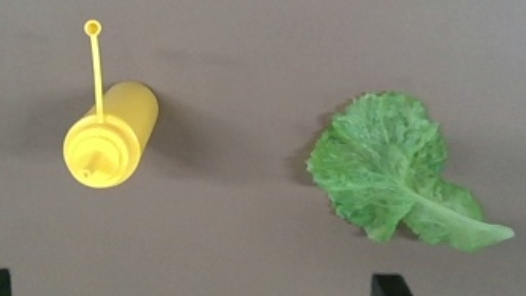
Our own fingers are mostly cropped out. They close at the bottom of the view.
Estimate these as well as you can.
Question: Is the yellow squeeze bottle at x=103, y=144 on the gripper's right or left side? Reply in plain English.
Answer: For alignment with the yellow squeeze bottle at x=103, y=144, the direction of travel is left.

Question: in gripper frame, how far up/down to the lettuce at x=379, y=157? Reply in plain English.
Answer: The up/down move of the end effector in its own frame that lines it up with the lettuce at x=379, y=157 is 5.6 cm down.

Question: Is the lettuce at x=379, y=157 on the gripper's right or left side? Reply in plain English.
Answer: For alignment with the lettuce at x=379, y=157, the direction of travel is right.

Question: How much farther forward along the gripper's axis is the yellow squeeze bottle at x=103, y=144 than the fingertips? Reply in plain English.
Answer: The remaining forward travel before the fingers are even with the yellow squeeze bottle at x=103, y=144 is 20.3 cm.

